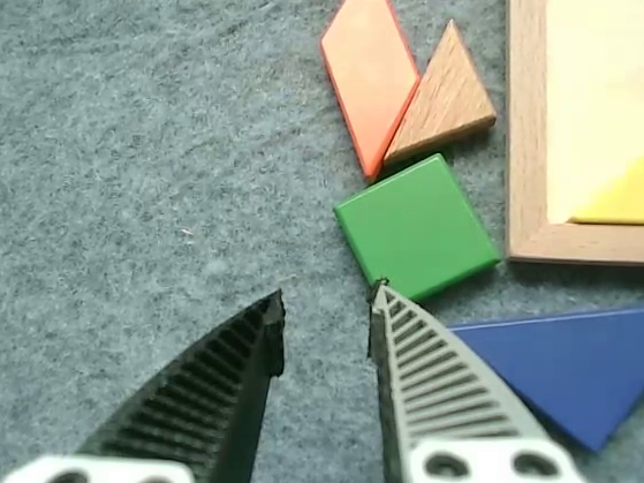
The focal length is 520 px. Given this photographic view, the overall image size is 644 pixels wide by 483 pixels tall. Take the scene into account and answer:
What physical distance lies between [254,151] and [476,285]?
8.2 cm

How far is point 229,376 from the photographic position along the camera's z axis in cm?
9.6

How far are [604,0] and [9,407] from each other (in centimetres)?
22.7

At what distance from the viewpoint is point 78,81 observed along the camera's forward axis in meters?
0.19

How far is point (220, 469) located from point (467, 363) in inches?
1.77

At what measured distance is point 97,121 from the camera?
18.7 cm

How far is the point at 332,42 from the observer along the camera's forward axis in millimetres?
163

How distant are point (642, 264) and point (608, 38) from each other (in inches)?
2.65

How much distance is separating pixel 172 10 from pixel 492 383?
0.17 m

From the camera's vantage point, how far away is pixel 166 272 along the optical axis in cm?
17.0

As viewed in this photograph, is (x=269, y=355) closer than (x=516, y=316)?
Yes

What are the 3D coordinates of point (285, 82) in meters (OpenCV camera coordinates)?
(-0.012, -0.054, 0.175)

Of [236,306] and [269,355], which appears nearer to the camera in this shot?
[269,355]

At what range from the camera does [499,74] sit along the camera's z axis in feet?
0.53

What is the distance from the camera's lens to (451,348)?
9.7 cm

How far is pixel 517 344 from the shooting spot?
13.6 centimetres

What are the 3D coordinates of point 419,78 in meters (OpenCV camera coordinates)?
(0.029, -0.049, 0.156)

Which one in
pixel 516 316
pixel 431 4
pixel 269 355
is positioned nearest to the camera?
pixel 269 355

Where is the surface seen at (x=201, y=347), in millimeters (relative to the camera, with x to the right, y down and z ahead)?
(-23, 20, 101)

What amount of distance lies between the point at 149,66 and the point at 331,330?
0.12 m

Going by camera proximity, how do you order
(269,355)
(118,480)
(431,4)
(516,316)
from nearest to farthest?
(118,480) → (269,355) → (516,316) → (431,4)

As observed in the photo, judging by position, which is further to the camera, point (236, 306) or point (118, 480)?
point (236, 306)

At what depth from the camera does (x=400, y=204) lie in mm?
149
